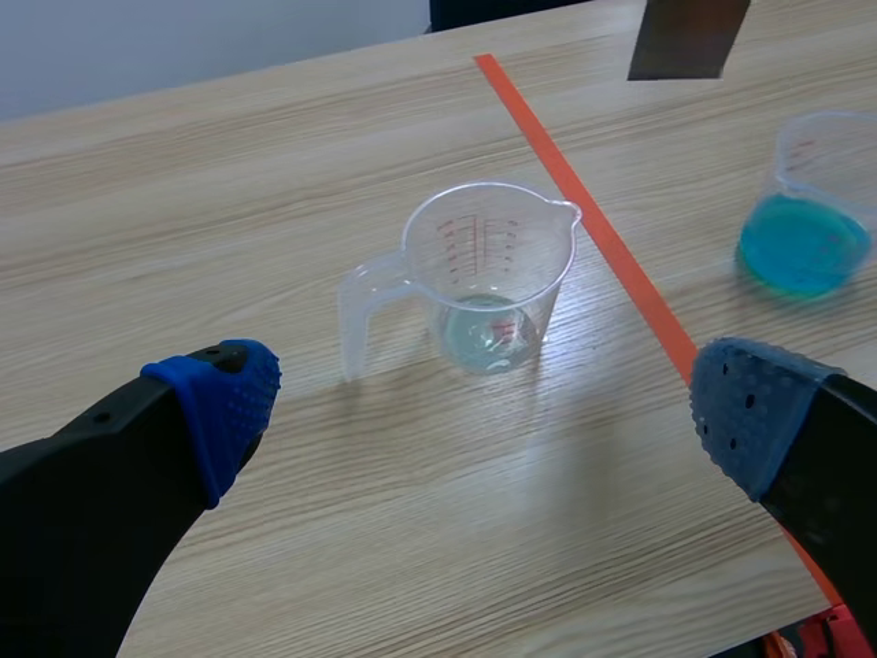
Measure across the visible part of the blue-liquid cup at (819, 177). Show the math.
Actual size ≈ 11.5 cm
Edge pixels: (794, 292), (834, 112)
Size in the image = sqrt((834 - 794)^2 + (292 - 112)^2) = 184 px
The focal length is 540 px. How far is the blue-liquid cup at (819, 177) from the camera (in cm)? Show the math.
Distance = focal length * actual size / size in the image = 540 * 11.5 / 184 = 33.8 cm
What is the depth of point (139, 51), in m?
0.783
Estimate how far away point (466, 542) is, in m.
0.292
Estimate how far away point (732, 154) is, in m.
0.449
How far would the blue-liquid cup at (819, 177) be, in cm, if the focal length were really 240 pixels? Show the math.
Distance = focal length * actual size / size in the image = 240 * 11.5 / 184 = 15.0 cm
